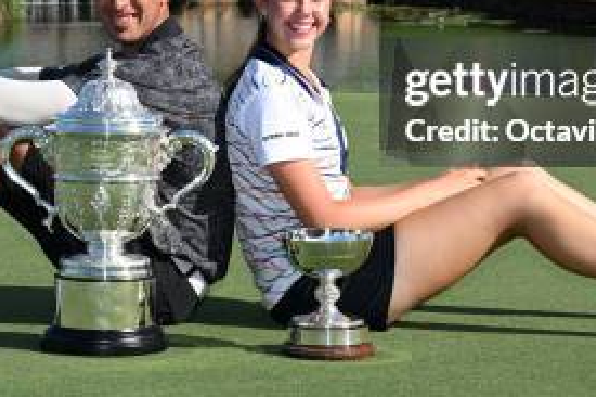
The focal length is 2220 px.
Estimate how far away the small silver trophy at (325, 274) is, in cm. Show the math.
Edge pixels: (328, 229), (328, 359)
Actual size ≈ 37.9 cm
Size in the image = 359 − 229 = 130 px
Distance from the camera = focal length × actual size ÷ size in the image = 2220 × 37.9 ÷ 130 = 647.2 cm
